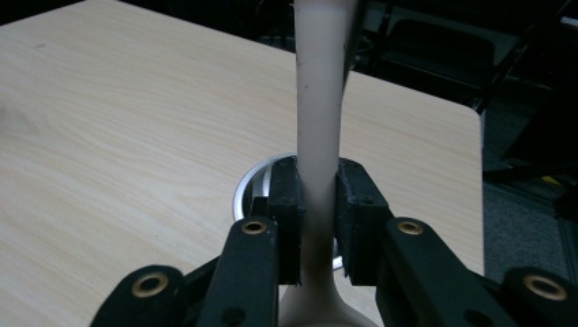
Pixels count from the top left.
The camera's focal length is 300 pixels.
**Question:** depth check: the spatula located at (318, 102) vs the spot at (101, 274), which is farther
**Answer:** The more distant is the spot at (101, 274).

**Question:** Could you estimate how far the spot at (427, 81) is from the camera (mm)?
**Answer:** About 1039 mm from the camera.

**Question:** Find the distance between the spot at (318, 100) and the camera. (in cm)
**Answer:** The depth is 8.0 cm.

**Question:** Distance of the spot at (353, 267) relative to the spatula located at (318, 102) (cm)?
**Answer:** 4.5 cm or so.

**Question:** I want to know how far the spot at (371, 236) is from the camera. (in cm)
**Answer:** Maybe 7.5 cm.

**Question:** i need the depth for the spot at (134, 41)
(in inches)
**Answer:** About 20.6 in from the camera.

